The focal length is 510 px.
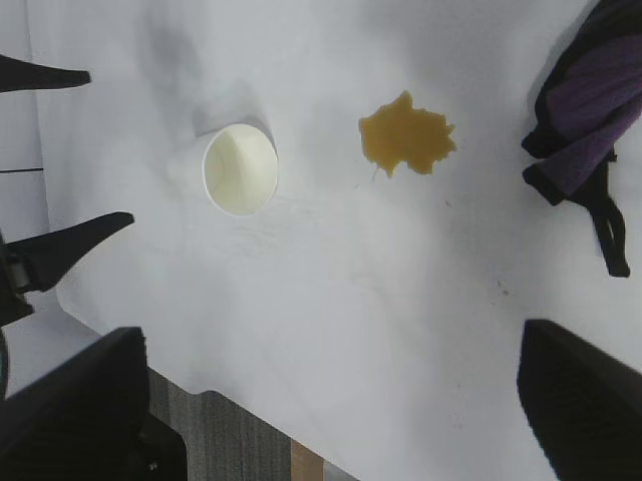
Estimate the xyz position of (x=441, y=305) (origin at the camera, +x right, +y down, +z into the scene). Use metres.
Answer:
(0.075, 0.049, 0.328)

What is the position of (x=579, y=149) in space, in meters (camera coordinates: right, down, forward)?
(0.115, -0.036, 0.235)

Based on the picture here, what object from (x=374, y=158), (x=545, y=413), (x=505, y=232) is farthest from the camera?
(x=374, y=158)

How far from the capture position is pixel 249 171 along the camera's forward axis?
43.9 centimetres

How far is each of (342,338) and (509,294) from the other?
136 mm

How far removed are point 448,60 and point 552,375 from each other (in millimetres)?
238

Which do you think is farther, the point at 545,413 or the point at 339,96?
the point at 339,96

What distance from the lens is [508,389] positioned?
304 millimetres

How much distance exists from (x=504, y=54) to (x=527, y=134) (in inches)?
2.19

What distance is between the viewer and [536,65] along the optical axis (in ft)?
0.892

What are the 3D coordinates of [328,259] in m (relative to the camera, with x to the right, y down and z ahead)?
(0.003, 0.023, 0.388)

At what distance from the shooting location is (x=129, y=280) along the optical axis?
60.0 cm

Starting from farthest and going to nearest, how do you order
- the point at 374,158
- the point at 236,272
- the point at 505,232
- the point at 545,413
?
the point at 236,272
the point at 374,158
the point at 505,232
the point at 545,413

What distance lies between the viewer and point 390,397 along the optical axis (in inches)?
14.24

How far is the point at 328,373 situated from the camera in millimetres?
399

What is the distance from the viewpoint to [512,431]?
30.5cm

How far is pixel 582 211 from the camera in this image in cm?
26.6

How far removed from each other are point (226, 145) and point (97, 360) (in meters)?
0.371

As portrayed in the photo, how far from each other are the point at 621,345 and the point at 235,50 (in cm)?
35.1

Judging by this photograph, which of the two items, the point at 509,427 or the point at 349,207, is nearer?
the point at 509,427

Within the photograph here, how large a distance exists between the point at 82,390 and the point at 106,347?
14mm

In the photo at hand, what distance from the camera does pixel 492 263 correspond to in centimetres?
30.2

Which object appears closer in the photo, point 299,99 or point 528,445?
point 528,445
